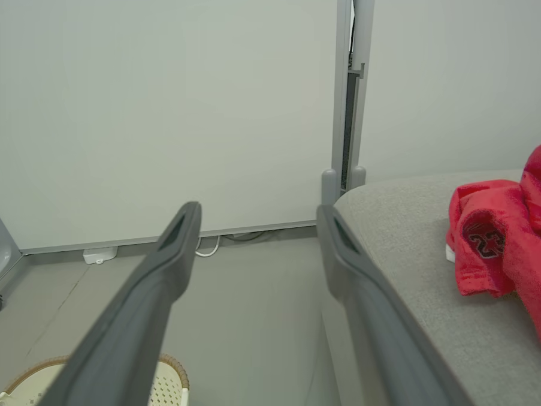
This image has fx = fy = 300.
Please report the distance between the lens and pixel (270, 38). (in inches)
24 inches.
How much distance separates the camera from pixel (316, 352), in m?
0.62 metres.
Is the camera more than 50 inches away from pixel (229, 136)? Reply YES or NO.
NO.
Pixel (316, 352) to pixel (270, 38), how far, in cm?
68 centimetres.
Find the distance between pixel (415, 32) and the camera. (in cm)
63 centimetres.
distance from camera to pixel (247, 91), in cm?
67 centimetres.
